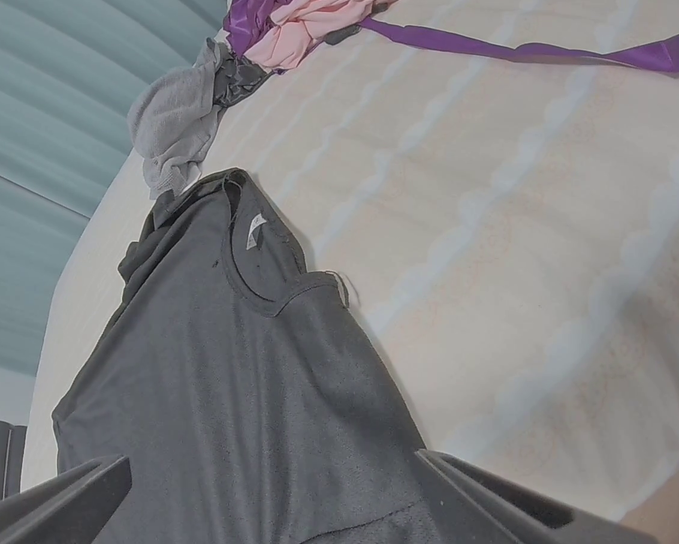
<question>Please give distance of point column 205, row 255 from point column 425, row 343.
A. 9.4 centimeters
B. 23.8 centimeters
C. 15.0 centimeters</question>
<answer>B</answer>
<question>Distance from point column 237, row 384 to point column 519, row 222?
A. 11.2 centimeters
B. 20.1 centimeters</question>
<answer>B</answer>
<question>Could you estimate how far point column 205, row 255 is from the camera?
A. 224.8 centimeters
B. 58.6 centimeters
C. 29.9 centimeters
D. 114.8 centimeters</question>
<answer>C</answer>
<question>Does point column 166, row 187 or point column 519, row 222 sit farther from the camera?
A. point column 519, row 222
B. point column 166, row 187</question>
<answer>B</answer>
